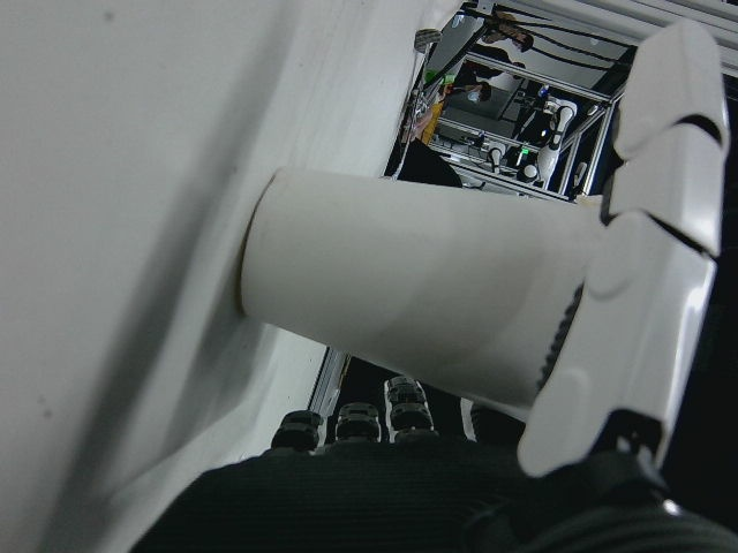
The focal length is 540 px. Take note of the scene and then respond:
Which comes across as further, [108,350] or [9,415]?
[108,350]

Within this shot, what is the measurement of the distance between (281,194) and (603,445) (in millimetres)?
116

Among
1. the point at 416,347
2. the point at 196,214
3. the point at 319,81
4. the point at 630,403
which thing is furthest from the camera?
the point at 319,81

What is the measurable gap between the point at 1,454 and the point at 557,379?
0.280 feet

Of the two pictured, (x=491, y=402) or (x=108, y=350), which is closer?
(x=108, y=350)

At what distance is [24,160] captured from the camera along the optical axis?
0.215 ft

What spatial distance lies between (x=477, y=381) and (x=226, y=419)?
11.3cm

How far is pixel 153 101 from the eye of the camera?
89 mm

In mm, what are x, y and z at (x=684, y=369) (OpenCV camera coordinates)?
(45, 13, 76)

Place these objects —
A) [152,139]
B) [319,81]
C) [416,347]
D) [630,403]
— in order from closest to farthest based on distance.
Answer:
[630,403]
[152,139]
[416,347]
[319,81]

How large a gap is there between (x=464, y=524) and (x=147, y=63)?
0.088 m

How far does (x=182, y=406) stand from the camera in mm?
155

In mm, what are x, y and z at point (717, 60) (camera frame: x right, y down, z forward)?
(65, -41, 99)

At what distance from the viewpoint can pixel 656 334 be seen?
75 mm

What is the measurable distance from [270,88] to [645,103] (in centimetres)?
9.1

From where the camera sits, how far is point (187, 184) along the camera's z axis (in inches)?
4.42

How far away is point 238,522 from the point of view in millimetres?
87

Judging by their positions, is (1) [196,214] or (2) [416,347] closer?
(1) [196,214]

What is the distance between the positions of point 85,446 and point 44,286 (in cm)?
4.3

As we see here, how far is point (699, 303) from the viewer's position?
0.080 meters

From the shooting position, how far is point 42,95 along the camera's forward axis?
6.5 centimetres

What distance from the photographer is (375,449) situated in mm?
105

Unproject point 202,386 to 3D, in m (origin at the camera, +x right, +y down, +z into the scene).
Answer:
(-0.053, 0.034, 0.168)
